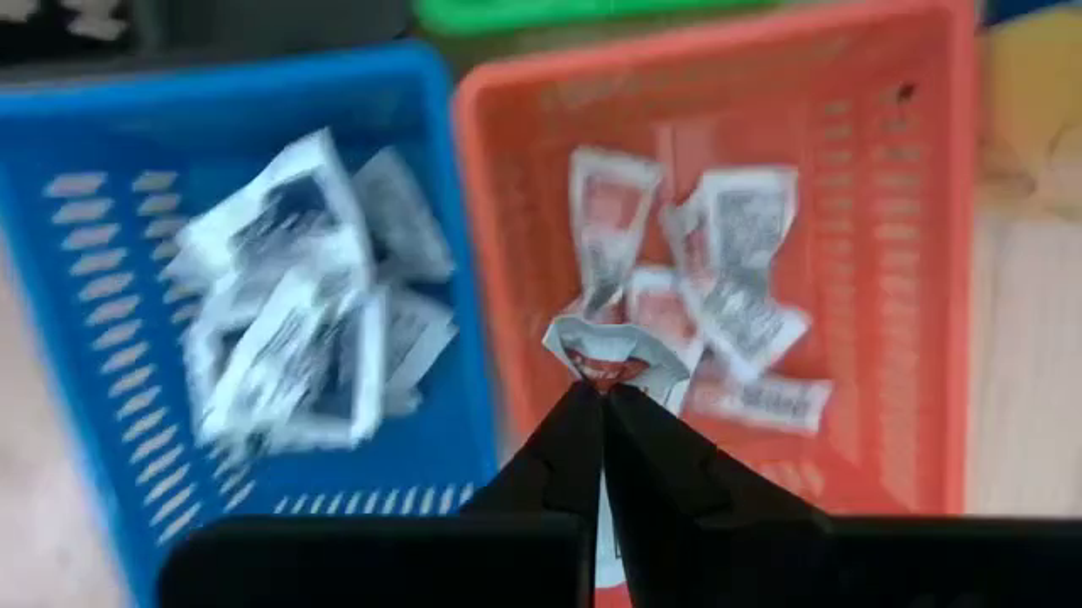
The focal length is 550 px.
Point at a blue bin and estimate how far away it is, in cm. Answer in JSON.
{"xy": [200, 124], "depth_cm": 14.2}
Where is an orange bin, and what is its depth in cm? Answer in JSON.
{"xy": [824, 90], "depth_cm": 15.8}
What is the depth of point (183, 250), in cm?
17.3
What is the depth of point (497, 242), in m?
0.129
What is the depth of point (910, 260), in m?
0.138
